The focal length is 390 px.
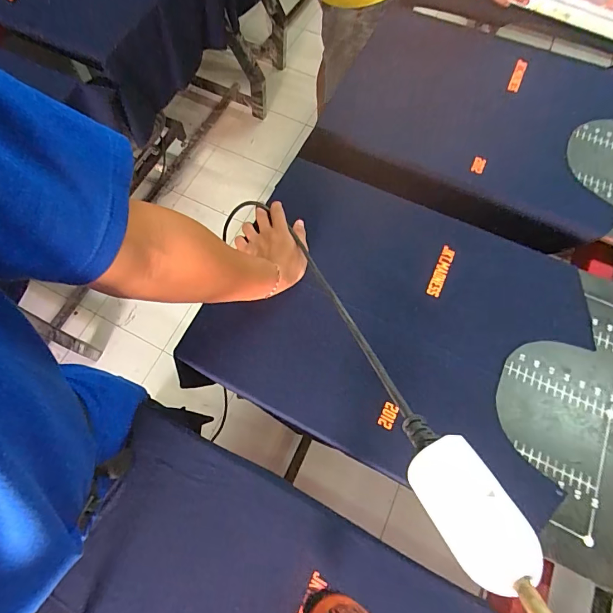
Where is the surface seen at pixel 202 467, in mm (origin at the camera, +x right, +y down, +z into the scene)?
(-135, 203, 495)

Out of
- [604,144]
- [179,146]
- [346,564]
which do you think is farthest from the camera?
[179,146]

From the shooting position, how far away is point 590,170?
703 mm

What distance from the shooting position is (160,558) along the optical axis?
0.470m

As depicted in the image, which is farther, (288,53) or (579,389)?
(288,53)

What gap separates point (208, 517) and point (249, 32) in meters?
2.424

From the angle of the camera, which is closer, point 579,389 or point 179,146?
point 579,389

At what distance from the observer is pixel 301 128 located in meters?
1.881

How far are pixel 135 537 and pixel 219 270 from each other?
0.348 m

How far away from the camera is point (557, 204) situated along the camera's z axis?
26.59 inches

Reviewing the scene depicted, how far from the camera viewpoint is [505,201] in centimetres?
68.7

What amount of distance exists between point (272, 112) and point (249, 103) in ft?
0.448

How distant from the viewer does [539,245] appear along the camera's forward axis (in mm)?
700

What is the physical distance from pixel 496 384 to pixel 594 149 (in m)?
0.493

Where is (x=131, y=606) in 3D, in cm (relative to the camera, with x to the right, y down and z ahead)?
(-20.4, 34.4, 44.9)

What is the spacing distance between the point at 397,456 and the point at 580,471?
0.230 metres

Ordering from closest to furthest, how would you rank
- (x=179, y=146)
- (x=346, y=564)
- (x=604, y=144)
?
(x=346, y=564)
(x=604, y=144)
(x=179, y=146)

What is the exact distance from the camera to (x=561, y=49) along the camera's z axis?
881 mm

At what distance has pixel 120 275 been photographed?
0.953ft

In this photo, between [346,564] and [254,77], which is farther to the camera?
[254,77]

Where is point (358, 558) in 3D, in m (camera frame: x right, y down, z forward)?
(0.057, 0.295, 0.485)

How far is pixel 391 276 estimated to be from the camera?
0.621 meters

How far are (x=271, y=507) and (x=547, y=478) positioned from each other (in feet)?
1.143
